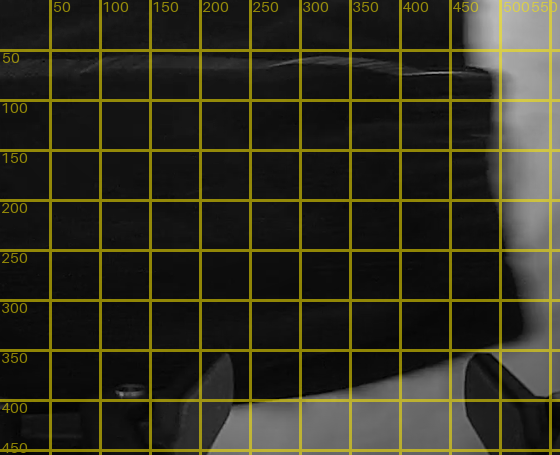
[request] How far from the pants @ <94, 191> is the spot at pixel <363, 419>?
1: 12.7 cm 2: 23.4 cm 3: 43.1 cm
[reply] 1
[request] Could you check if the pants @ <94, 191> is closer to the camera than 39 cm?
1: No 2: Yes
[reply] 2
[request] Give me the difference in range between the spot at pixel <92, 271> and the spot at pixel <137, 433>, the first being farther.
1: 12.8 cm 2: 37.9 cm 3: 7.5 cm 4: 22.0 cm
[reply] 1
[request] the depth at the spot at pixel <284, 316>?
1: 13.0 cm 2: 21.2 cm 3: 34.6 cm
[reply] 2
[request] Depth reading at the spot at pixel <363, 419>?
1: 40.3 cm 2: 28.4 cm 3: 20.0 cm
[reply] 3
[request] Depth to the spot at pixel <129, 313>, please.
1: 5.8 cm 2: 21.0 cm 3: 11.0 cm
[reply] 2
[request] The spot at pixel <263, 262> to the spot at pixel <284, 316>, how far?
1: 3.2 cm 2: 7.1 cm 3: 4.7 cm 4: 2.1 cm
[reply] 4
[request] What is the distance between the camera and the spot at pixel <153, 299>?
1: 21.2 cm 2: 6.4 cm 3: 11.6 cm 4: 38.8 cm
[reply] 1
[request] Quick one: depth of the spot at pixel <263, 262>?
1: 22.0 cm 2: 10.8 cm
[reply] 1
